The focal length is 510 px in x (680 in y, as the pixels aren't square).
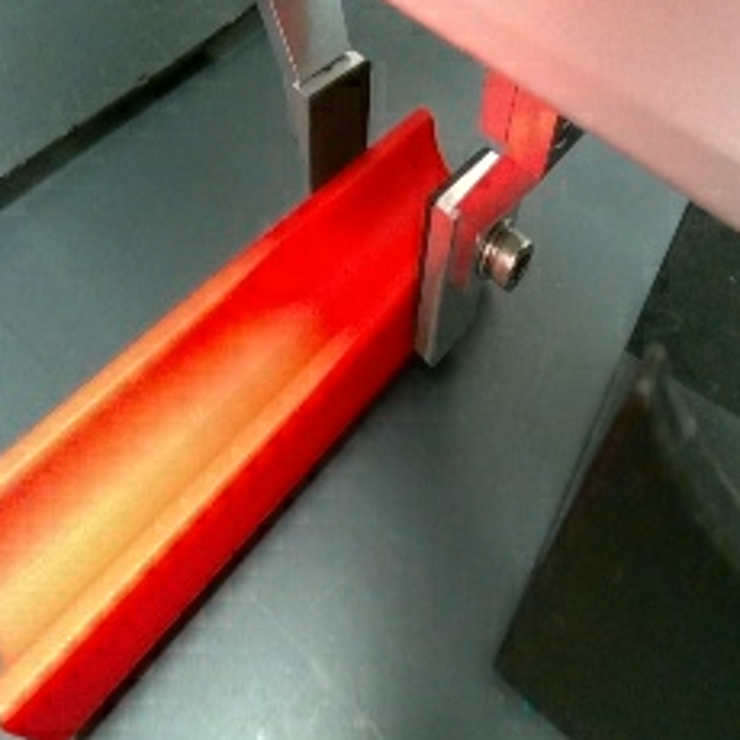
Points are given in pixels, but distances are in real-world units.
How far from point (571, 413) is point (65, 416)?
125mm

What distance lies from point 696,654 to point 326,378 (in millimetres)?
75

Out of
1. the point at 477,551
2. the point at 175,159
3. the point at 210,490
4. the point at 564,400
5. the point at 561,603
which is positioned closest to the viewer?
the point at 561,603

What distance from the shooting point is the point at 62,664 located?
3.42 inches

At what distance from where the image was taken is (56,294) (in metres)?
0.164

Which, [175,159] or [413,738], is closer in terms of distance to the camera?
[413,738]

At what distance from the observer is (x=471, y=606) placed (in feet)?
0.379

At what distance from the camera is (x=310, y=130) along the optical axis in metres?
0.129

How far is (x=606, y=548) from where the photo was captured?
67 mm

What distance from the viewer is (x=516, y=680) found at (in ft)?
0.339

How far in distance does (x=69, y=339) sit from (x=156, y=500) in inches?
2.99

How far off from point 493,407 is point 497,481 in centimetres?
1.8

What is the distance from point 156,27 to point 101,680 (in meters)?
0.205

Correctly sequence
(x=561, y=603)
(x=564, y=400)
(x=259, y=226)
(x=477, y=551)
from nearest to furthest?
(x=561, y=603), (x=477, y=551), (x=564, y=400), (x=259, y=226)

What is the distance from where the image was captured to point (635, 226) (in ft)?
0.585

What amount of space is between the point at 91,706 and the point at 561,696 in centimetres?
9.2

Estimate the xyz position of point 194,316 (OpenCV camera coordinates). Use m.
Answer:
(-0.040, -0.009, 0.113)

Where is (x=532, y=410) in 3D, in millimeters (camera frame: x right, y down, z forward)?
(45, 8, 141)

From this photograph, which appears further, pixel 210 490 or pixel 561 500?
pixel 561 500

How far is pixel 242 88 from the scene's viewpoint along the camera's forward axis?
0.738ft

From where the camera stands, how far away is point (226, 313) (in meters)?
0.118

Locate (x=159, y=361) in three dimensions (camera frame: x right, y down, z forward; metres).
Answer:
(-0.046, -0.001, 0.109)

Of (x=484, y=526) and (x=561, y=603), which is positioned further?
(x=484, y=526)
